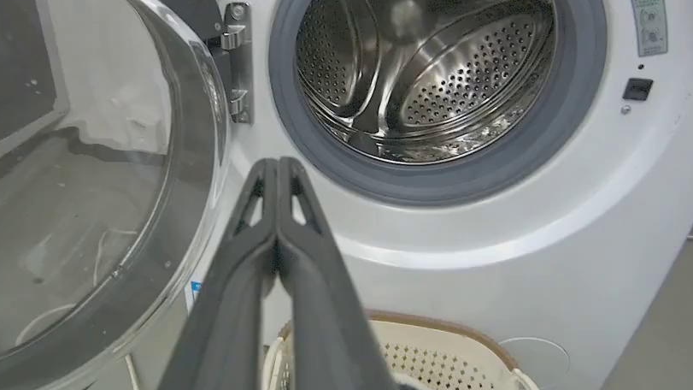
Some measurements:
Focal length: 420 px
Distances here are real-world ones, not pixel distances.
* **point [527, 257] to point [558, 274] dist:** 4.3 cm.
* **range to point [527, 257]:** 52.6 cm.
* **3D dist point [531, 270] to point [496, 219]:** 7.4 cm.
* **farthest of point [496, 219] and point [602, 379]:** Point [602, 379].
